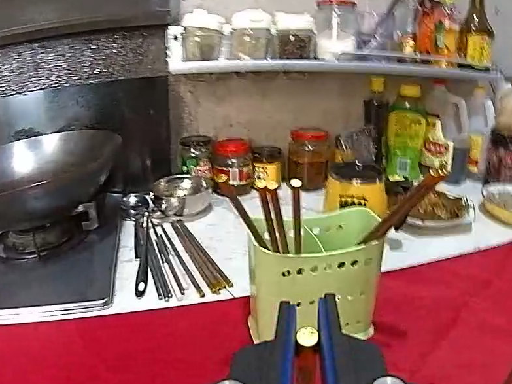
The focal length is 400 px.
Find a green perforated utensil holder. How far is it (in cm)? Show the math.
Position in the image: (341, 266)
Edges: (250, 276), (379, 271)
Size in pixels = sqrt((379 - 250)^2 + (276 - 271)^2) = 129 px
Real size: about 13.6 cm
Distance = focal length * real size / size in pixels = 400 * 13.6 / 129 = 42.2 cm
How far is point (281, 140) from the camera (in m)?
0.92
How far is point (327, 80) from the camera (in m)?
0.90
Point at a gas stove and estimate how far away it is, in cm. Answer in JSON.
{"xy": [65, 281], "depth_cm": 50.7}
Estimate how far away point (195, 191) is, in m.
0.75
